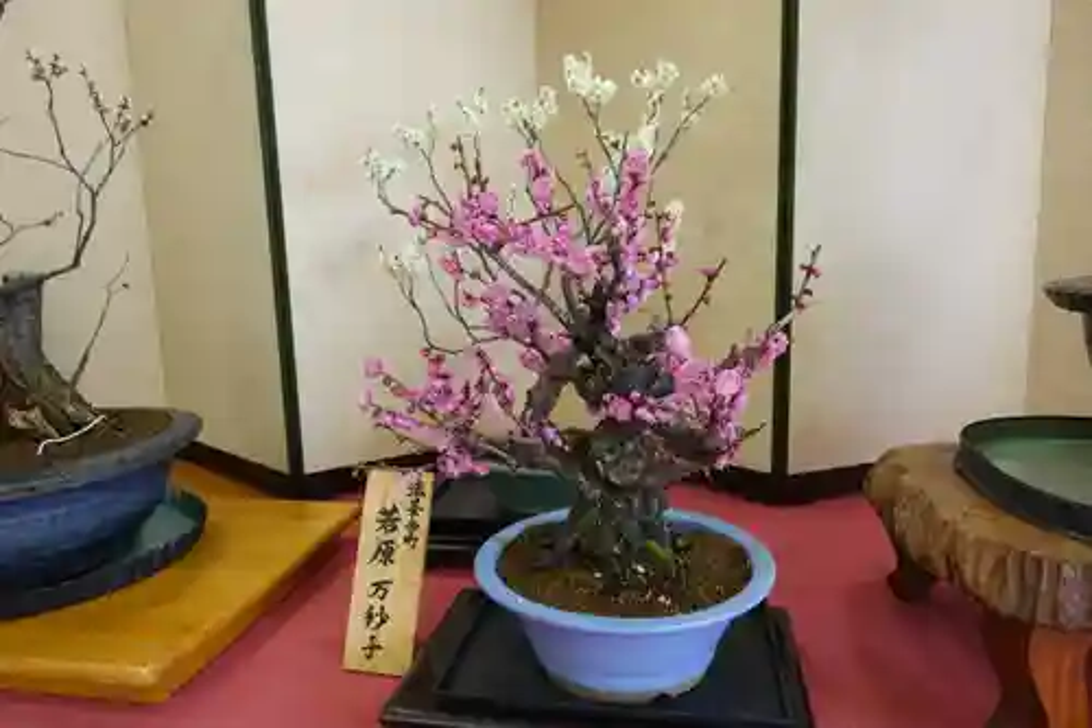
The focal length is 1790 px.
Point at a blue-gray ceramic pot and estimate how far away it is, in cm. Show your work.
Location: (625, 637)
Edges: (492, 600), (767, 595)
Span in pixels = √((767 - 492)² + (600 - 595)²) = 275 px
Real span ≈ 29.0 cm
Depth = focal length × real span / span in pixels = 1790 × 29.0 / 275 = 188.8 cm
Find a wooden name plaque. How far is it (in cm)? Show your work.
Location: (389, 573)
Edges: (376, 674), (402, 473)
Span in pixels = √((402 - 376)² + (674 - 473)²) = 203 px
Real span ≈ 23.7 cm
Depth = focal length × real span / span in pixels = 1790 × 23.7 / 203 = 209.0 cm
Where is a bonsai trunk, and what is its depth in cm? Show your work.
Location: (623, 503)
Edges: (623, 584), (625, 427)
Span in pixels = √((625 - 623)² + (584 - 427)²) = 157 px
Real span ≈ 17.2 cm
Depth = focal length × real span / span in pixels = 1790 × 17.2 / 157 = 196.1 cm
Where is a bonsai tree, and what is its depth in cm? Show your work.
Location: (568, 318)
Edges: (507, 103), (643, 580)
Span in pixels = √((643 - 507)² + (580 - 103)²) = 496 px
Real span ≈ 53.8 cm
Depth = focal length × real span / span in pixels = 1790 × 53.8 / 496 = 194.2 cm
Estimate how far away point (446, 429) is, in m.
1.956
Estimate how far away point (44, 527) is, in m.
2.111
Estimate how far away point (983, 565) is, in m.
1.856
